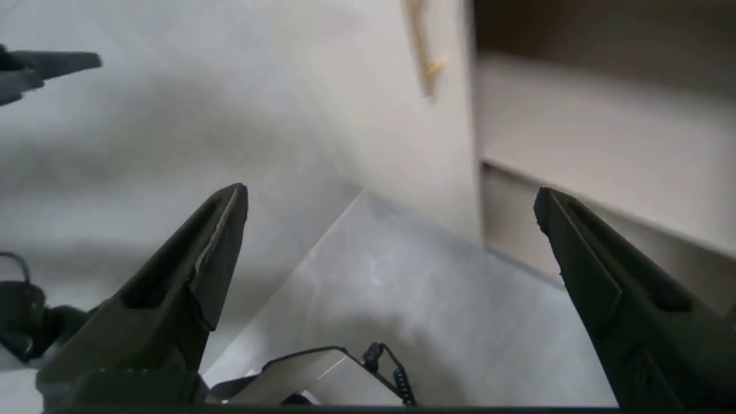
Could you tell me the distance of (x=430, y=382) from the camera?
802mm

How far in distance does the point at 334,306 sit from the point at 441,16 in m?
0.759

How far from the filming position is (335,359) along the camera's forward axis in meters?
0.653

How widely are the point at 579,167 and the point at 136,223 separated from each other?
2.432ft

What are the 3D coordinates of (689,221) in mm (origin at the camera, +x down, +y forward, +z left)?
(20, 439, -381)

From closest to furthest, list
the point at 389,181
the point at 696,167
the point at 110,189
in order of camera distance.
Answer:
the point at 696,167
the point at 110,189
the point at 389,181

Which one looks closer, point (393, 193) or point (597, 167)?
point (597, 167)

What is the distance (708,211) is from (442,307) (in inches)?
21.38

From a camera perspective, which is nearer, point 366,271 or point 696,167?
point 696,167

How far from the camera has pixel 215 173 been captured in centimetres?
74.8

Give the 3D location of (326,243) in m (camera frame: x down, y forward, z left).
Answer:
(0.109, 1.069, 0.115)

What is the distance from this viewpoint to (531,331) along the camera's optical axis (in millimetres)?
783

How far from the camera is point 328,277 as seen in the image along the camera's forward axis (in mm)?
1015

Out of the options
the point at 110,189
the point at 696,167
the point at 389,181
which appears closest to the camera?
the point at 696,167

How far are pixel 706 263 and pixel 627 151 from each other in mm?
312

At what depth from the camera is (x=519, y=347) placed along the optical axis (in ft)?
2.547

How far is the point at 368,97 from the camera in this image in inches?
24.01

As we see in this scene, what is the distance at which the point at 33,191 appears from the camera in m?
0.553

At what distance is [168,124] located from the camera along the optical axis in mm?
641

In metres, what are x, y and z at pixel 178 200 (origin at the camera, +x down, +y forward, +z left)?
(-0.008, 0.718, 0.360)

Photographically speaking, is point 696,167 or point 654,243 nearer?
point 696,167

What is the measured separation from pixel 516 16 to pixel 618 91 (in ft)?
0.850

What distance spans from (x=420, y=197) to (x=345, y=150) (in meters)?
0.205
